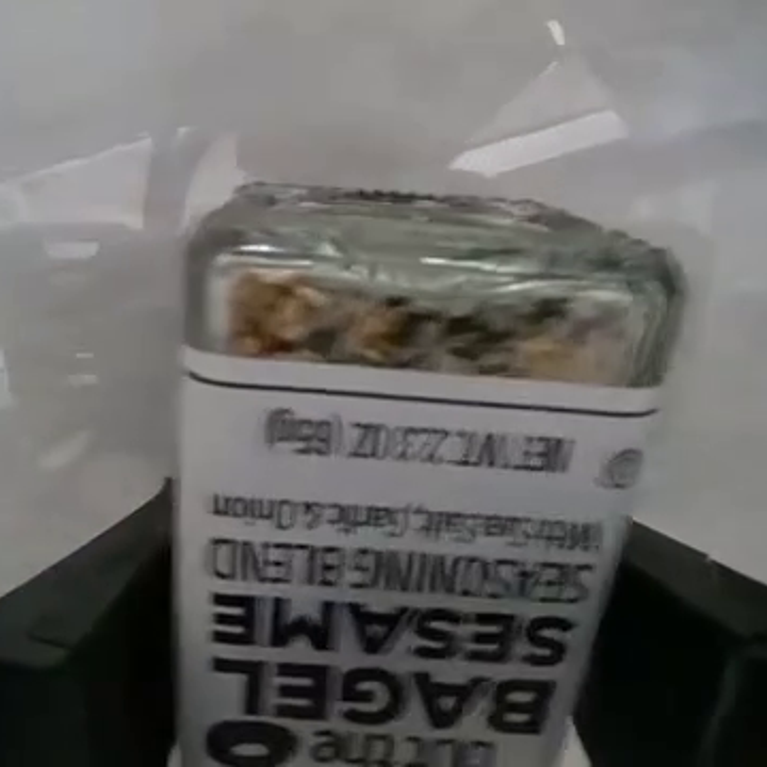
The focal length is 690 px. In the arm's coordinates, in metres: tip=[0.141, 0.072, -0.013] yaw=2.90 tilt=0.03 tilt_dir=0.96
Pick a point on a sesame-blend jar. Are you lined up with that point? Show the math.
Sesame-blend jar: pixel (420, 469)
Going straight down, the gripper lands at: (370, 504)
Offset right in the image ≈ 0.001 m
Offset up in the image ≈ 0.026 m
Image right, in the arm's axes = (cos(yaw), sin(yaw)) = (cos(2.90), sin(2.90)) = (-0.971, 0.239)
Image up, in the arm's axes = (-sin(yaw), cos(yaw)) = (-0.239, -0.971)
Move = offset right × image right + offset up × image up = 0.001 × (-0.971, 0.239) + 0.026 × (-0.239, -0.971) = (-0.007, -0.025) m
Goal = tip + move = (0.141, 0.072) + (-0.007, -0.025) = (0.134, 0.047) m
Length of the move = √((-0.007)² + (-0.025)²) = 0.026 m
Lined up (within 0.02 m)? 0.026 ≥ 0.02, so no
